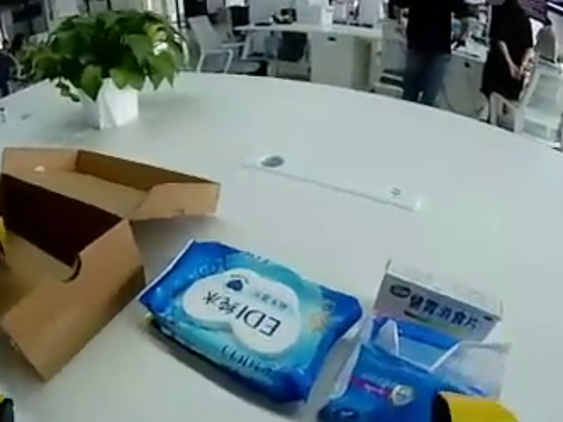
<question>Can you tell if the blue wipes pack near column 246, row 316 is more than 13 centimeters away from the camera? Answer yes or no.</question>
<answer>yes</answer>
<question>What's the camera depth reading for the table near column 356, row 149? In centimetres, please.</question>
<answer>66.6 centimeters</answer>
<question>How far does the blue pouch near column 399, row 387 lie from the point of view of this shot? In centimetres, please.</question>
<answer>21.6 centimeters</answer>
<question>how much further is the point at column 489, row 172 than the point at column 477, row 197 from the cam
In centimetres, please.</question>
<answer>8.8 centimeters</answer>
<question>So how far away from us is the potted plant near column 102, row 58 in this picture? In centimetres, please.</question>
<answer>65.3 centimeters</answer>
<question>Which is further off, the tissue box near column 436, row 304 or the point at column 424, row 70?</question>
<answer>the point at column 424, row 70</answer>
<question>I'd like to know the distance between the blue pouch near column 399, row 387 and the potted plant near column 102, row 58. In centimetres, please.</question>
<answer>78.1 centimeters</answer>
